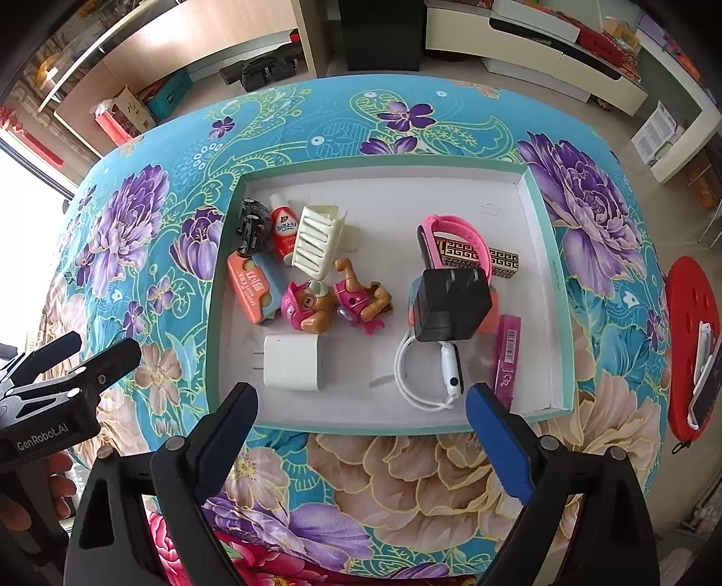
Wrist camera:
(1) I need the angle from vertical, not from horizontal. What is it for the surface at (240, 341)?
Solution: Around 88°.
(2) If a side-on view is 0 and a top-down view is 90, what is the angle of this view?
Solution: Around 74°.
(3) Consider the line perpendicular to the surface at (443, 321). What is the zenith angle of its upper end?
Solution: Around 72°.
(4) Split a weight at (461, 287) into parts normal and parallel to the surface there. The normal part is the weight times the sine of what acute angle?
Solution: Around 88°.
